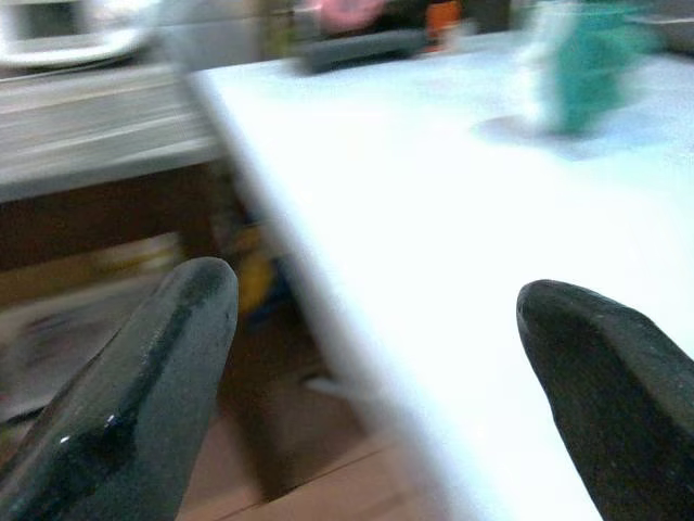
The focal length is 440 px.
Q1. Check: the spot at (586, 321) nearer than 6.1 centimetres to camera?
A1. No

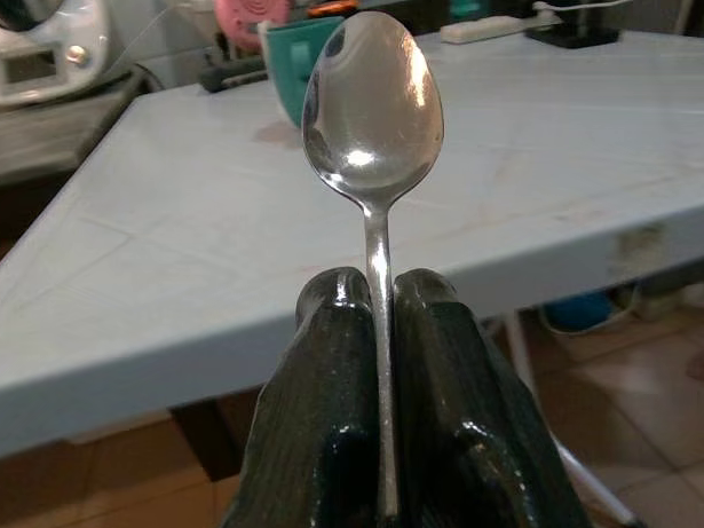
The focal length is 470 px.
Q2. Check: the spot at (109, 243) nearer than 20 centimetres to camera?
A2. No

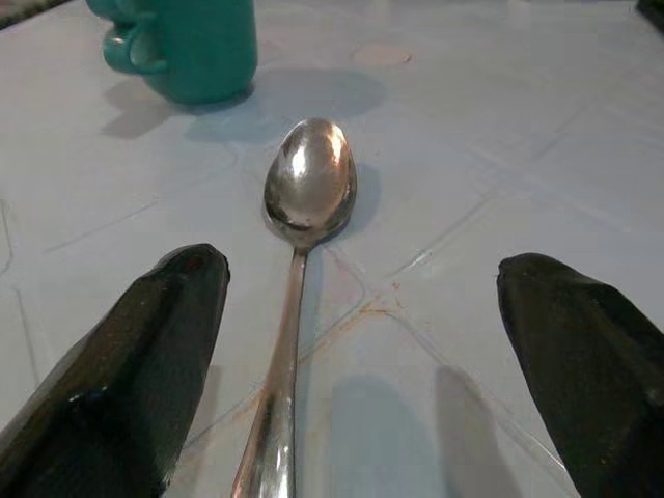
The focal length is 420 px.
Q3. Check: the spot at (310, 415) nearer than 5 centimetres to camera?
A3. No

